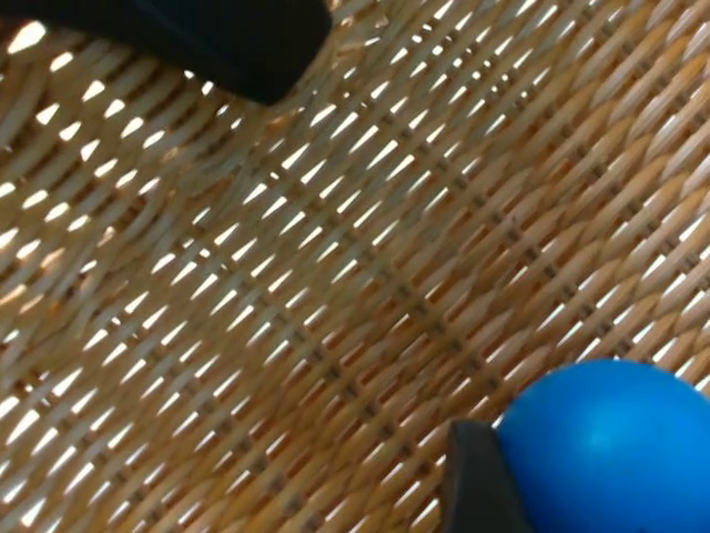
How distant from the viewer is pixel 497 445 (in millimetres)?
106

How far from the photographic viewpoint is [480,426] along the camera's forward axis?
0.113m

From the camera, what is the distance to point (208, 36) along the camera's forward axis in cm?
12.0

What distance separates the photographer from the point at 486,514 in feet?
0.279

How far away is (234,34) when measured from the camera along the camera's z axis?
121 mm

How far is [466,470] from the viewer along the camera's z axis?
0.096 meters

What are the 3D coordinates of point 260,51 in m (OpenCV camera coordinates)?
(-0.017, -0.043, 0.124)

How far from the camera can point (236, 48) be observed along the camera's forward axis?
0.122 metres

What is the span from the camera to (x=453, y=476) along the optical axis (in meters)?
0.096

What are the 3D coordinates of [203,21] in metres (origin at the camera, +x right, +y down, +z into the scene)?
(-0.026, -0.046, 0.118)
